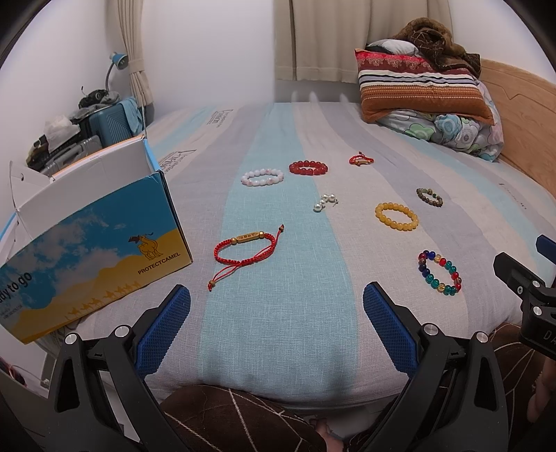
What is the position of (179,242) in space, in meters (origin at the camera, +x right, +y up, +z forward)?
(-0.104, -0.015, 0.214)

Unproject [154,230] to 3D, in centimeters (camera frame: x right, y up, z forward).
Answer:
(-12.1, -0.2, 18.8)

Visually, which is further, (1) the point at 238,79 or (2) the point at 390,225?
(1) the point at 238,79

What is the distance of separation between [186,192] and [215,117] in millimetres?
794

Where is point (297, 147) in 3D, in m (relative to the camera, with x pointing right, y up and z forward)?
(0.058, 0.221, 0.553)

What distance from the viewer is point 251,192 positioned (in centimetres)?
35.5

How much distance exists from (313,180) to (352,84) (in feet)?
3.73

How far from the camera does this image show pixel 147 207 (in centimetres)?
17.2

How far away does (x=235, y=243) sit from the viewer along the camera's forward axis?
25.9cm

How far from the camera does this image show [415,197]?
0.33 metres

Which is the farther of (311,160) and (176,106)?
(176,106)

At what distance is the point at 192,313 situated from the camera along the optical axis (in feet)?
0.62

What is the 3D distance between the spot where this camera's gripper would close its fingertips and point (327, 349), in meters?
0.09

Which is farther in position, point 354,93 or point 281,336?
point 354,93

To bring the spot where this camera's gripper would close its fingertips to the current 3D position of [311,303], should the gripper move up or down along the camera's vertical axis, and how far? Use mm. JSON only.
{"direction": "down", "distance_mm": 37}

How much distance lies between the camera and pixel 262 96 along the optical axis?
3.705 feet

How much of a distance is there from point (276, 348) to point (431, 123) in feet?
3.46

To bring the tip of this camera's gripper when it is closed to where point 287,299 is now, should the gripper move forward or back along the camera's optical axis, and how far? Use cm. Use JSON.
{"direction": "forward", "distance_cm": 7.0}

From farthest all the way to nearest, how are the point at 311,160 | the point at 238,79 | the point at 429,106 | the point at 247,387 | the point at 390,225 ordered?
the point at 238,79 > the point at 429,106 > the point at 311,160 > the point at 390,225 > the point at 247,387

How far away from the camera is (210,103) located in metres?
1.13

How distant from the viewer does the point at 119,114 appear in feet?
2.66

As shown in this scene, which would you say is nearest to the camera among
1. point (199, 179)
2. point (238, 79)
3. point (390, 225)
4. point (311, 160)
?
point (390, 225)

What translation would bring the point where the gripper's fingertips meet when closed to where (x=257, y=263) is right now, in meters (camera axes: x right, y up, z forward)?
(-0.021, -0.004, 0.105)

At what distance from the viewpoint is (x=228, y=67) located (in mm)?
992

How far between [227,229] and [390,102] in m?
0.92

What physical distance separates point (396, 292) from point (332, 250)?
91 mm

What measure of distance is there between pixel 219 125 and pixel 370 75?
2.493ft
